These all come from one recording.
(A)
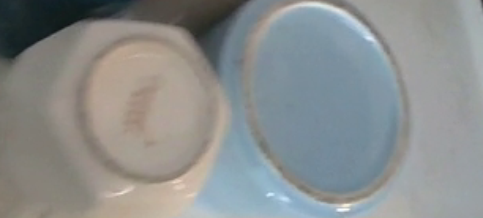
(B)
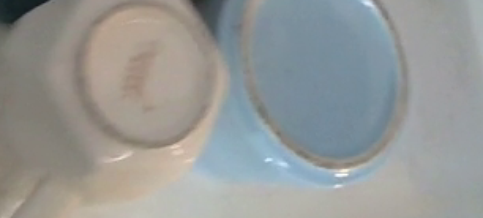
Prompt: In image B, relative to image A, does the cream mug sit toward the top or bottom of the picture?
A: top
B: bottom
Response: A

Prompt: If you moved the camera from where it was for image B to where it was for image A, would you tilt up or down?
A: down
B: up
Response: B

